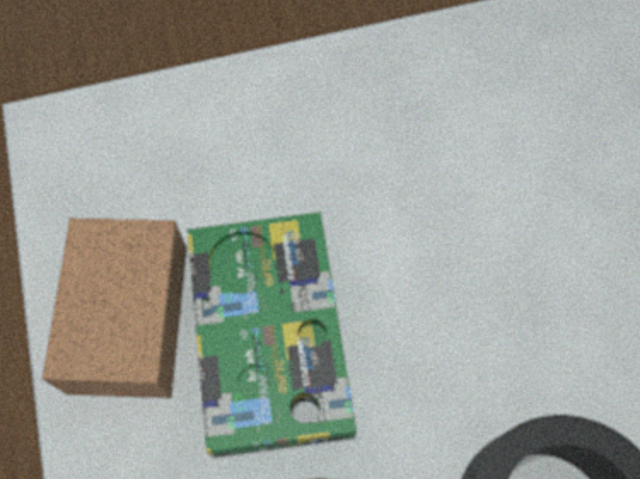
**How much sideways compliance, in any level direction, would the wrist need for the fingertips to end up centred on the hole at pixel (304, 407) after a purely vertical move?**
approx. 0.072 m

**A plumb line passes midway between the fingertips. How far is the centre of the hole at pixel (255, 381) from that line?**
approx. 0.096 m

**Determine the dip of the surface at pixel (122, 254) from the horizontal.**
approx. 0°

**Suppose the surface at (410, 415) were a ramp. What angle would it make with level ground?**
approx. 0°

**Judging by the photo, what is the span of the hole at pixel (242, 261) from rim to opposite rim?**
approx. 0.046 m

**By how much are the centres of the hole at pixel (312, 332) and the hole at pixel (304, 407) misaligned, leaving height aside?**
approx. 0.048 m

